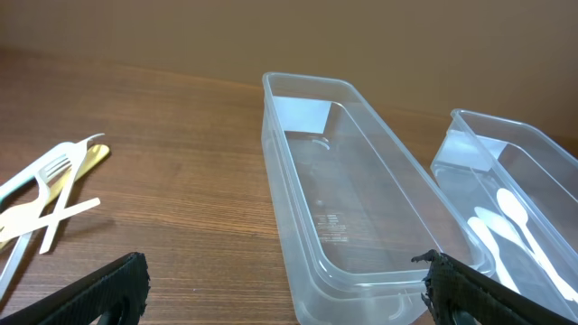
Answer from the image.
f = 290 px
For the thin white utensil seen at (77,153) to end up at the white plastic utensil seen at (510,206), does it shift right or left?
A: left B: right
B: right
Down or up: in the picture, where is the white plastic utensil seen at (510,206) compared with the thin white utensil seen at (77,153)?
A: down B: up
A: down
